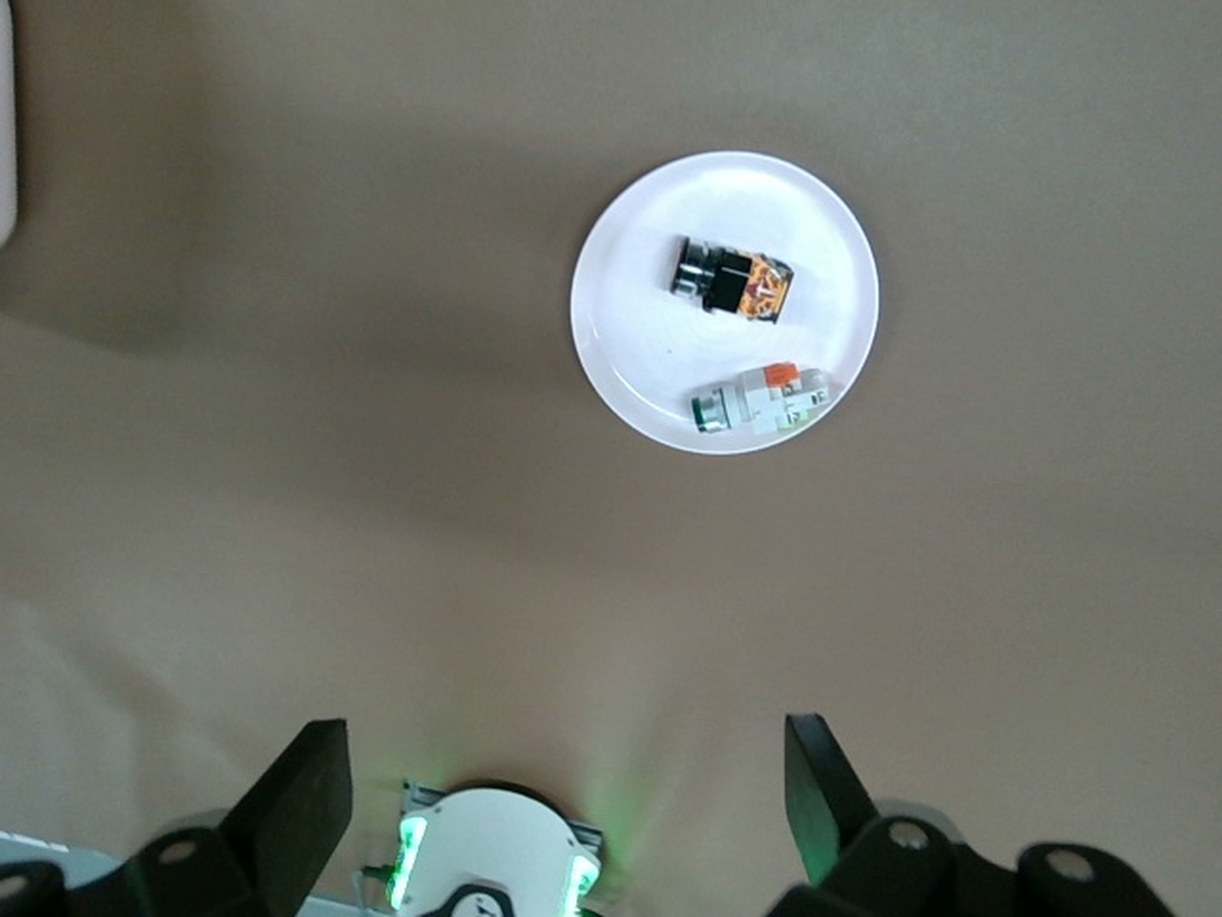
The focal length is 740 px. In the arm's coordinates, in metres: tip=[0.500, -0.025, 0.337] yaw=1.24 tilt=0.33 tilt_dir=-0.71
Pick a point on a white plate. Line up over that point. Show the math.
White plate: at (652, 348)
Spot straight below the gripper: (661, 335)
Gap right in the image: about -0.006 m
Gap up in the image: about -0.010 m
Image right, in the arm's axes = (cos(yaw), sin(yaw)) = (cos(1.24), sin(1.24)) = (0.325, 0.946)
Image up, in the arm's axes = (-sin(yaw), cos(yaw)) = (-0.946, 0.325)
Move = gap right * image right + gap up * image up = -0.006 * (0.325, 0.946) + (-0.010) * (-0.946, 0.325) = (0.008, -0.009) m
Target = tip + move = (0.500, -0.025) + (0.008, -0.009) = (0.508, -0.034) m
Length of the move = sqrt(0.008^2 + (-0.009)^2) = 0.012 m
Lined up already (within 0.02 m)? 0.012 < 0.02, so yes
